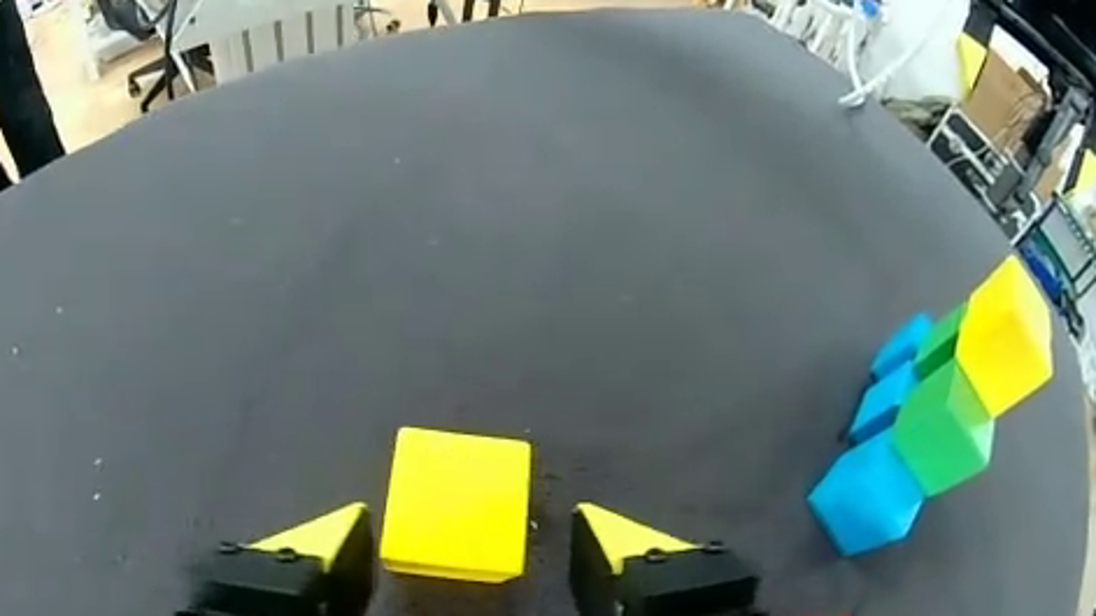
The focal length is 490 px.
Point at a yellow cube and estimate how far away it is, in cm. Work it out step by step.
Position in the image: (461, 489)
Edges: (388, 498), (527, 514)
Size in pixels = sqrt((527 - 388)^2 + (514 - 498)^2) = 140 px
Real size ≈ 2.9 cm
Depth = focal length * real size / size in pixels = 490 * 2.9 / 140 = 10.2 cm
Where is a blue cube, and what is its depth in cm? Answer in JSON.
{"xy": [864, 500], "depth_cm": 11.8}
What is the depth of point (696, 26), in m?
0.390
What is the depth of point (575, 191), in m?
0.206
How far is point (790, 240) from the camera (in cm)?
21.6
